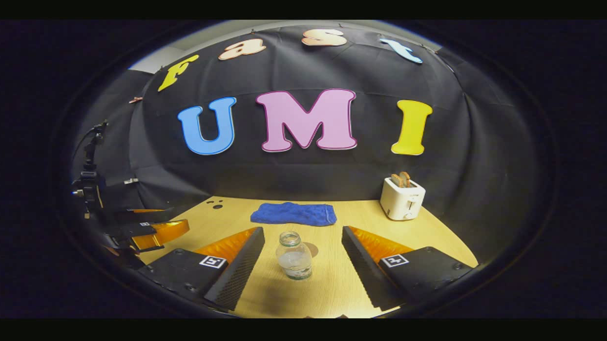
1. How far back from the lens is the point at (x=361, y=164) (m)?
The point at (x=361, y=164) sits about 0.566 m away.
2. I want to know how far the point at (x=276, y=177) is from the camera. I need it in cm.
Its depth is about 62.0 cm.
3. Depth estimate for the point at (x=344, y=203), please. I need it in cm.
About 63.7 cm from the camera.
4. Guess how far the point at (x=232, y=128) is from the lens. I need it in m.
0.524 m or so.
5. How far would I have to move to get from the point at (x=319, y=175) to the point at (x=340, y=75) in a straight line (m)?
It's about 0.472 m.
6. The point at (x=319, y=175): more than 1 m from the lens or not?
No.
